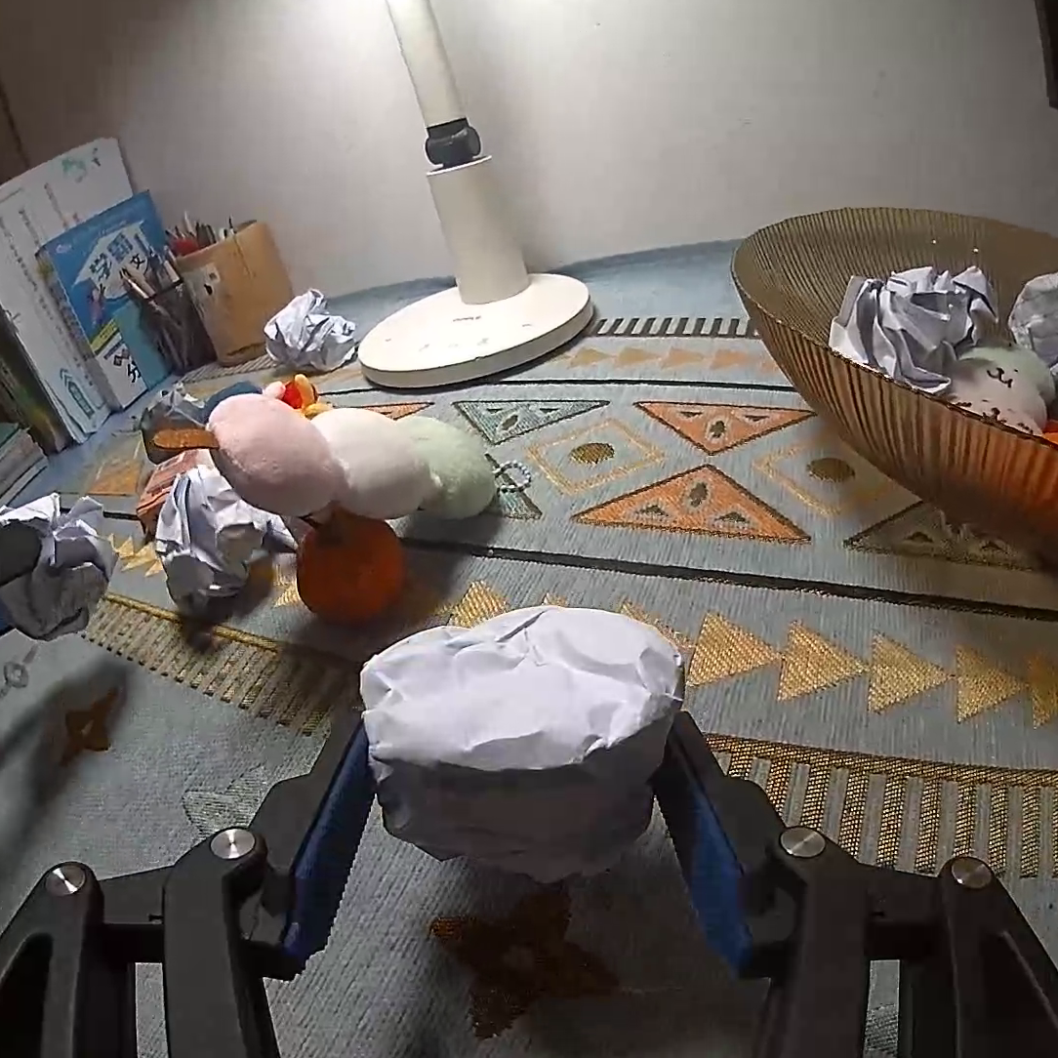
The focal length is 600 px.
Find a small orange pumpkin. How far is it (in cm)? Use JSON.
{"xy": [347, 568], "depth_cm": 19.3}
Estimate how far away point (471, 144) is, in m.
0.316
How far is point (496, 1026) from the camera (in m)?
0.106
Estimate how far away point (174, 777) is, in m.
0.177
